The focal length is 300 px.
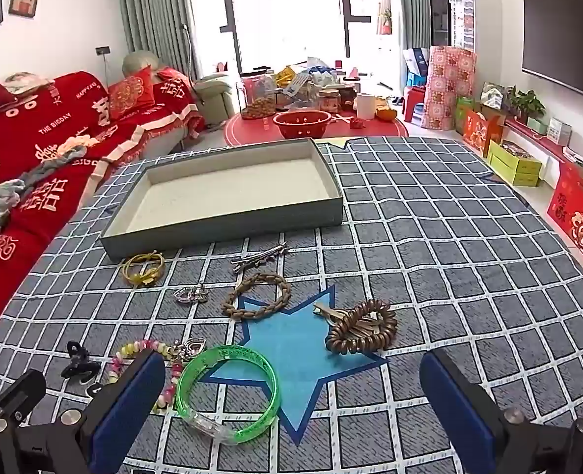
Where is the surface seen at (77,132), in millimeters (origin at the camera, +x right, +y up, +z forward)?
(-1351, 704, 1498)

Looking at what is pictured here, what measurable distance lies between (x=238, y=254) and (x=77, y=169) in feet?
3.74

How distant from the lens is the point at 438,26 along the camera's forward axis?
2.36m

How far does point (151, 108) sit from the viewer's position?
178.1cm

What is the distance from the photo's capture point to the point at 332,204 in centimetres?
32.2

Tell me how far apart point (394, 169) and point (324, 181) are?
124 millimetres

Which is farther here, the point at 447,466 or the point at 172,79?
the point at 172,79

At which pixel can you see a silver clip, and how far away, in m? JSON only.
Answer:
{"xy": [259, 256], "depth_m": 0.299}

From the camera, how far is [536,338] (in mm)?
189

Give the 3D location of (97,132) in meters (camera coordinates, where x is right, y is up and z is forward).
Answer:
(-1.284, 0.730, 1.638)

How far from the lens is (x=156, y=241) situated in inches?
12.67

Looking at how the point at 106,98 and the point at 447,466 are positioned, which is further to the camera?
the point at 106,98

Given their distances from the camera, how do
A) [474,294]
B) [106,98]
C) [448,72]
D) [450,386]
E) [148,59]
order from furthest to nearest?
[148,59] > [448,72] > [106,98] > [474,294] > [450,386]

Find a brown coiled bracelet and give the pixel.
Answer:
[361, 329]

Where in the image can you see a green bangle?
(226, 388)

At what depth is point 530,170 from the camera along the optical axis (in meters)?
1.43

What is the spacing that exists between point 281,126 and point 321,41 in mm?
4119

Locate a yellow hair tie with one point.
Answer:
[143,267]

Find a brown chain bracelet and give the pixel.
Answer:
(256, 297)

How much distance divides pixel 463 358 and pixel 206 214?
327 millimetres

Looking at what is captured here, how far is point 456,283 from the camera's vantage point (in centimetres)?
25.3

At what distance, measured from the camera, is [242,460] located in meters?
0.15

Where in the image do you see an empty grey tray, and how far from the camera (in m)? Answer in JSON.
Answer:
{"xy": [221, 231], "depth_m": 0.325}
